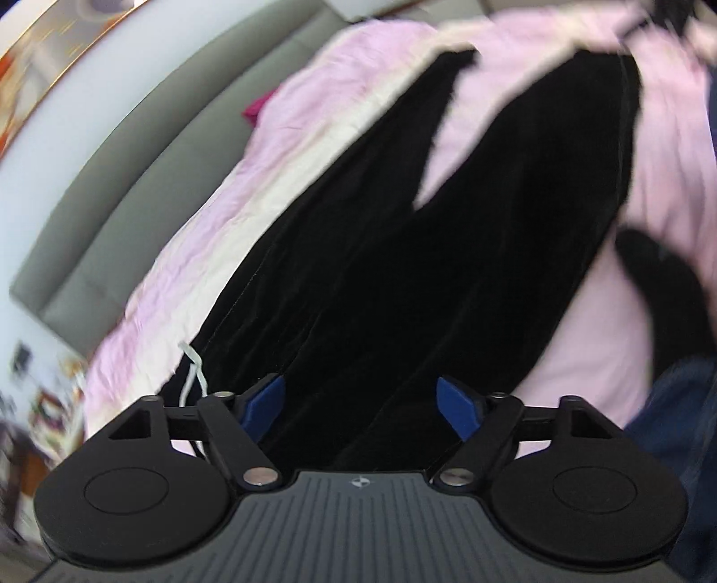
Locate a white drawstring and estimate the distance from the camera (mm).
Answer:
[193,372], 446 mm

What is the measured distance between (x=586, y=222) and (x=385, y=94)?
0.625m

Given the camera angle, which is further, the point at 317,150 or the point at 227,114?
the point at 227,114

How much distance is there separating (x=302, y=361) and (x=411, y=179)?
287 mm

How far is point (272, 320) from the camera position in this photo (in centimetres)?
43.1

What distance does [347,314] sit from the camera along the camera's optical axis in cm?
34.7

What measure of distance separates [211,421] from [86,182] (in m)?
1.300

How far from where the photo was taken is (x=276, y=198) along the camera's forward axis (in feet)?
2.121

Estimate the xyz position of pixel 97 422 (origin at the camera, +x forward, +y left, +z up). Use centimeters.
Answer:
(56.7, 61.5, -29.7)

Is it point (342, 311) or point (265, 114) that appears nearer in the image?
point (342, 311)

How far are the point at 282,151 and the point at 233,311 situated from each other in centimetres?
44.0

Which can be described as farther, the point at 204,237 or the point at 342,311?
the point at 204,237

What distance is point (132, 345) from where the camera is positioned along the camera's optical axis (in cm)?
70.4

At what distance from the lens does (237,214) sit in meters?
0.703

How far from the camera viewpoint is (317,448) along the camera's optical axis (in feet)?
0.935

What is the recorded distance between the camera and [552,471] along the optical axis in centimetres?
5.5

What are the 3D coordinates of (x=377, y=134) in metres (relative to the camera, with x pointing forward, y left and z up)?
(0.562, -0.037, 0.300)

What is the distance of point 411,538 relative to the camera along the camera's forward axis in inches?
1.73
